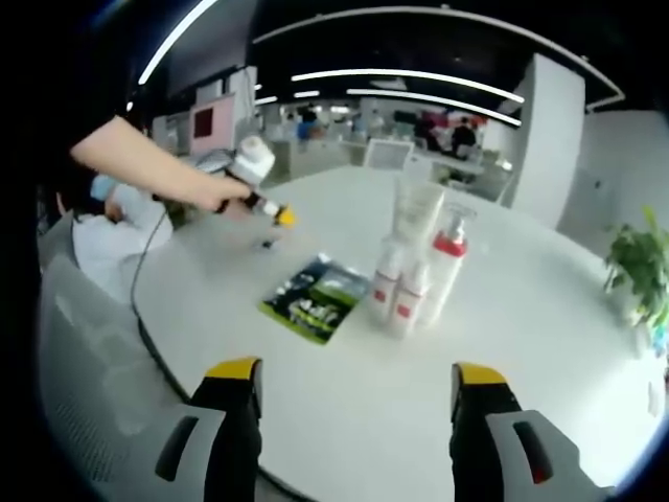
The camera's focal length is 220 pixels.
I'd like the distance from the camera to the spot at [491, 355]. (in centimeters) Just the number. 24.2
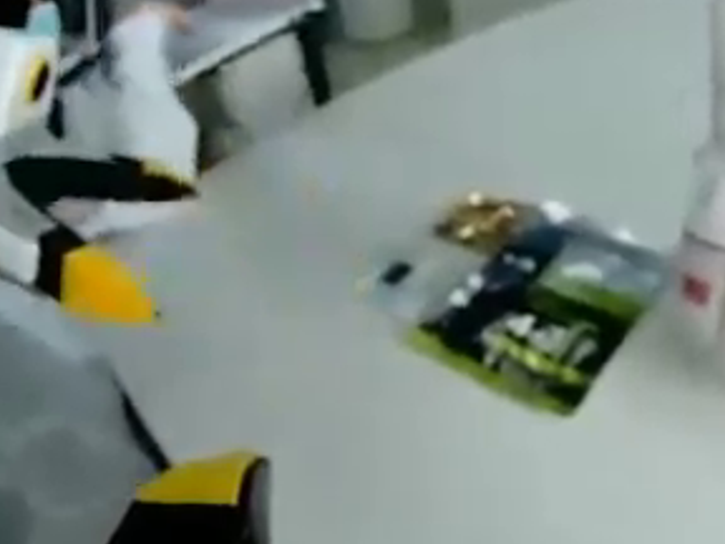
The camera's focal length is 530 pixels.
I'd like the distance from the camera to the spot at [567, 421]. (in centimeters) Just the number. 24.7
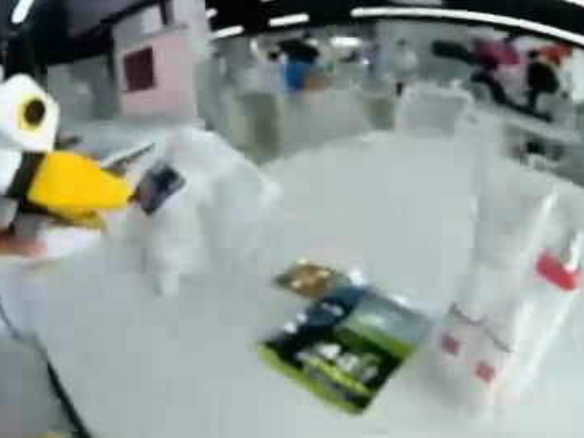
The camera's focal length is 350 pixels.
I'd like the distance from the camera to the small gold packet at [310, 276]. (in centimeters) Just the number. 40.6
